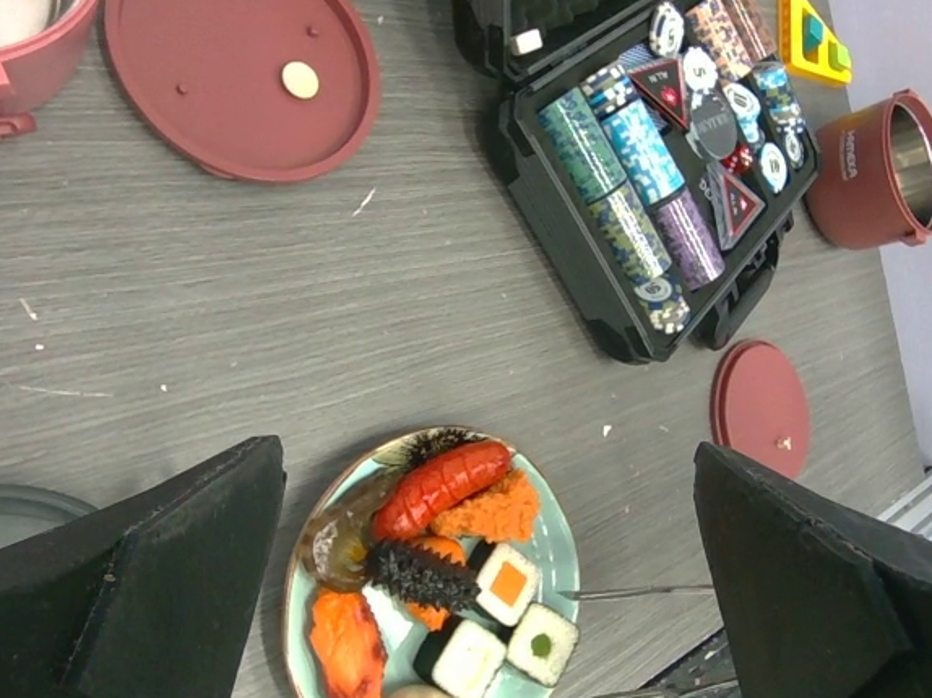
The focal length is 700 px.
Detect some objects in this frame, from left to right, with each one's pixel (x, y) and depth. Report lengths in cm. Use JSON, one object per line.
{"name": "red sausage", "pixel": [448, 478], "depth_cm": 39.6}
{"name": "sushi roll", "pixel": [507, 581], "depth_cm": 42.0}
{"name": "sushi roll", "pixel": [543, 643], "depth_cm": 43.1}
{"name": "poker chip", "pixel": [668, 25], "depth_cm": 53.3}
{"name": "poker chip", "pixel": [699, 67], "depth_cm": 55.6}
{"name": "poker chip", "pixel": [739, 98], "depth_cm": 58.9}
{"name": "large red lid", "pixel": [760, 411], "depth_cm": 63.1}
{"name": "poker chip", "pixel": [773, 164], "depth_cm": 61.2}

